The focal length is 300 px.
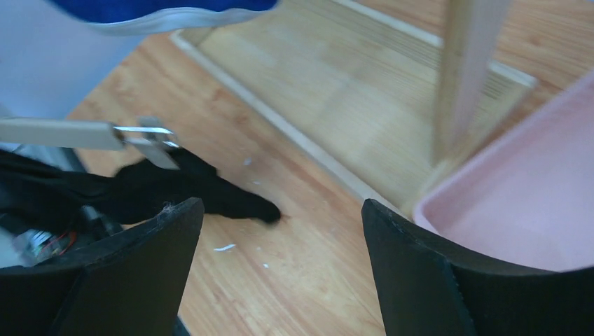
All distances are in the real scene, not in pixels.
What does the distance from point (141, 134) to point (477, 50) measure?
0.255 m

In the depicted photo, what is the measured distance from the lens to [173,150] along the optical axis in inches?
10.34

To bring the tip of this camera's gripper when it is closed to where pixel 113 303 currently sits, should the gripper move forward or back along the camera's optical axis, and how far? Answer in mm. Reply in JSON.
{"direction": "back", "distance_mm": 73}

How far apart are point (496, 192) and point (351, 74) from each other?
0.265m

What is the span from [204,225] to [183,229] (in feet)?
1.179

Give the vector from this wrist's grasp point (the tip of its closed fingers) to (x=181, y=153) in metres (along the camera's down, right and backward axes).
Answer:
(-0.031, -0.096, -0.121)

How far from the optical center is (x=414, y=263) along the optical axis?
8.7 centimetres

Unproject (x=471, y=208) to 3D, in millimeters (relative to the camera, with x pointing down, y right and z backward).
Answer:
(50, 210, -356)

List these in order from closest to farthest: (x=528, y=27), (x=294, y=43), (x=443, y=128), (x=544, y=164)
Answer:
1. (x=443, y=128)
2. (x=544, y=164)
3. (x=528, y=27)
4. (x=294, y=43)

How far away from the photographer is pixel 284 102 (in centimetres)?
50.3

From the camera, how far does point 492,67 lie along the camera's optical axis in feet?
1.176

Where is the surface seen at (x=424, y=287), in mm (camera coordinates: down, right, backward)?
(32, 35, -80)

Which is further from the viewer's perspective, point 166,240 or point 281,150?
point 281,150

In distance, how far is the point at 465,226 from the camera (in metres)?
0.350

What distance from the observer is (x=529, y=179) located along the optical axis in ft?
1.141

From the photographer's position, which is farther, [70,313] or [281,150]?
[281,150]

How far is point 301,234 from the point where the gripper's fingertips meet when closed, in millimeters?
272

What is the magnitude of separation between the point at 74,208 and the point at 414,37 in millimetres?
628

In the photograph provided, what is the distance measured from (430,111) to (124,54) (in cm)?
70.7

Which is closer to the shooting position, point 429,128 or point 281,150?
point 429,128

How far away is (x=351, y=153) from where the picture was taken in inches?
16.84

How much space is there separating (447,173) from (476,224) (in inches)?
2.97

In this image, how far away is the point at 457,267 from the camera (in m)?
0.066

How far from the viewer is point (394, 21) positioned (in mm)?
439

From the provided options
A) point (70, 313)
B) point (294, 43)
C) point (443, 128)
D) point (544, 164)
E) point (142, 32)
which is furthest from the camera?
point (294, 43)

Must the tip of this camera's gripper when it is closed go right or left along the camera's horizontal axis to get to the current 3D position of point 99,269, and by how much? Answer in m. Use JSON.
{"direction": "left", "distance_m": 0.040}

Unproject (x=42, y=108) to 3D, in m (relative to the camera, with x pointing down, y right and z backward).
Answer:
(-0.134, -0.578, -0.684)
